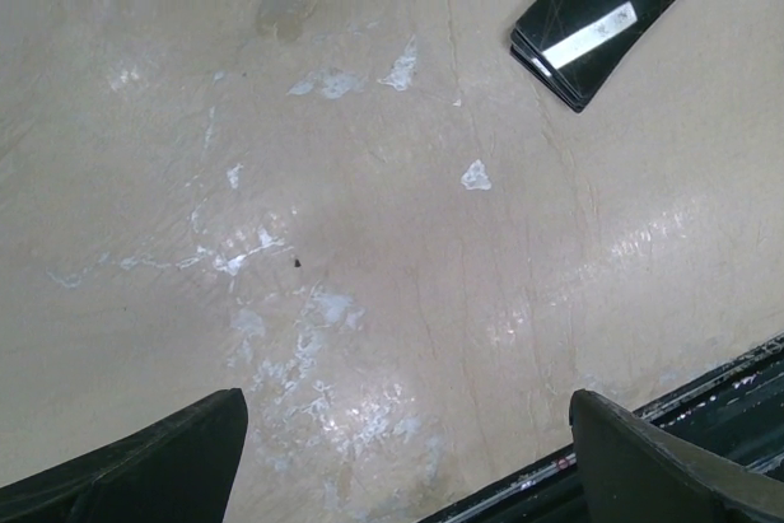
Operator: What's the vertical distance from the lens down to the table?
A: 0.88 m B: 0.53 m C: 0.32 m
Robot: C
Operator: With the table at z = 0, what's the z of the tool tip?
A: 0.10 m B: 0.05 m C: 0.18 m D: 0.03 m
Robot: C
